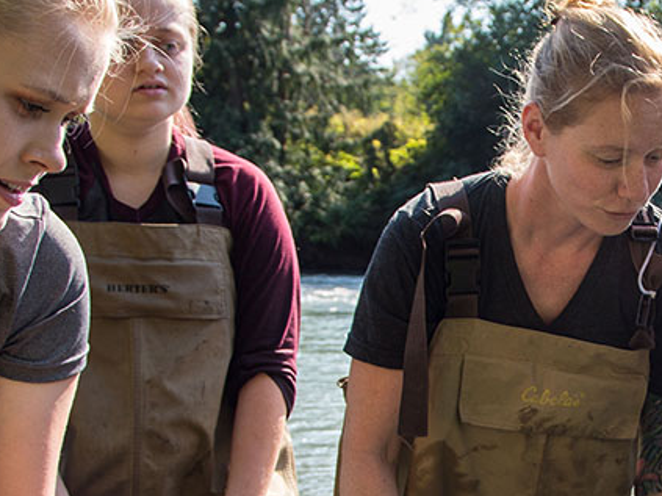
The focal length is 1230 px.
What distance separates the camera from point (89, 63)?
1812 mm

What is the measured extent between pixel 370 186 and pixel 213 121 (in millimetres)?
4119

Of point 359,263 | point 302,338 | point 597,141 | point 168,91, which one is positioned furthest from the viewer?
point 359,263

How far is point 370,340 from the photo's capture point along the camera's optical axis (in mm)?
2493

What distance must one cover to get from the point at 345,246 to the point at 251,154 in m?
3.63

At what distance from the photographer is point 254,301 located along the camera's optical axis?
289cm

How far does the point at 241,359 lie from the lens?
2890 millimetres

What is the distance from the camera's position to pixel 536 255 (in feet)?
8.40

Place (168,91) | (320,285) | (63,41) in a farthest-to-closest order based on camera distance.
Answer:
(320,285) → (168,91) → (63,41)

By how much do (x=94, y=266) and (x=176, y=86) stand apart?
0.46 meters

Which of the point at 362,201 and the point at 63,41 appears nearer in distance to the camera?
the point at 63,41

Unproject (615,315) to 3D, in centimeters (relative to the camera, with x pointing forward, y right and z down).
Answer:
(252, 60, 14)

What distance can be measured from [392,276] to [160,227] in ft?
1.98

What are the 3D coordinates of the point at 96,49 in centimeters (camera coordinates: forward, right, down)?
(183, -34, -29)

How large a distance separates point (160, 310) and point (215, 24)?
89.2ft

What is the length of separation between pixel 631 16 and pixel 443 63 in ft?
94.3

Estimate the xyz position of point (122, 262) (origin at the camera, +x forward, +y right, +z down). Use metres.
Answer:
(2.80, -0.46, 0.03)

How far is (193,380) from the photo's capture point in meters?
2.81

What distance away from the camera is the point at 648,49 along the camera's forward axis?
2.46 metres

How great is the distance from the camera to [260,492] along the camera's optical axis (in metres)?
2.76

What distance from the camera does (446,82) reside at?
29.6 meters

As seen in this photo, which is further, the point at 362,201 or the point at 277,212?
the point at 362,201

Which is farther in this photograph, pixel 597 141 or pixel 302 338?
pixel 302 338
